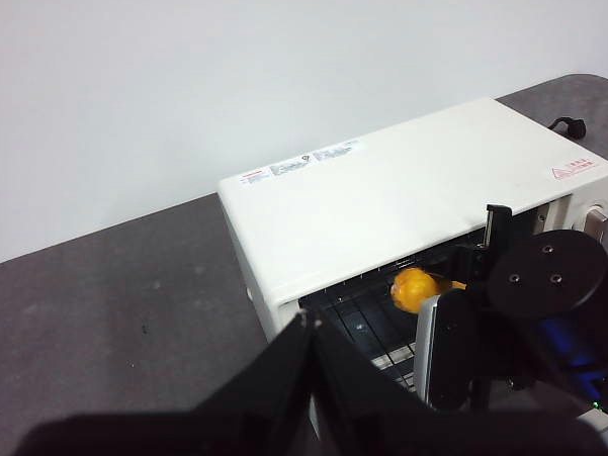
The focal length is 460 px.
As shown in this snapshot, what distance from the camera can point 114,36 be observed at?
2.192 ft

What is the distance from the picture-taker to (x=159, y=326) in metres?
0.64

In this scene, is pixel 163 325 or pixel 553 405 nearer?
pixel 553 405

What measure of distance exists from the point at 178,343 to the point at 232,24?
1.576 ft

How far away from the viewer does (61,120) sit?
705 millimetres

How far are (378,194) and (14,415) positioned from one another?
1.652ft

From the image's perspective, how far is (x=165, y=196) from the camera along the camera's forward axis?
2.773 feet

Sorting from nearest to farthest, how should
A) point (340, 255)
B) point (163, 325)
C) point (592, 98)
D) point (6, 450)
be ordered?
point (340, 255) → point (6, 450) → point (163, 325) → point (592, 98)

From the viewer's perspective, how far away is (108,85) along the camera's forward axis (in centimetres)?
70.1

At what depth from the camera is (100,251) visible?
0.79 metres

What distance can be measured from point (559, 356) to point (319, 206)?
0.861ft

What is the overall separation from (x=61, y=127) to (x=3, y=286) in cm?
27.4

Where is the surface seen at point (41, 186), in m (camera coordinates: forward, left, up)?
(0.752, 0.422, 0.067)

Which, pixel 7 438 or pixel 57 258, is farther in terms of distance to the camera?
pixel 57 258

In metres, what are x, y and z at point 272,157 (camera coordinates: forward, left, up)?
(0.871, 0.059, 0.134)

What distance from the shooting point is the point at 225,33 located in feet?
2.35

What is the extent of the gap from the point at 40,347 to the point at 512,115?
2.213ft

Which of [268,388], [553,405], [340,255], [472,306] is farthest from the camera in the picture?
[553,405]

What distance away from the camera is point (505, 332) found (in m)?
0.26

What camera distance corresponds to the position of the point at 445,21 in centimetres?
82.9

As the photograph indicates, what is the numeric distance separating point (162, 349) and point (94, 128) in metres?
0.37

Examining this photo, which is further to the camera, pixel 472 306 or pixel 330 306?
pixel 330 306

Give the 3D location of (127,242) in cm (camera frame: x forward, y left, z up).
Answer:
(79.5, 30.2, -2.4)
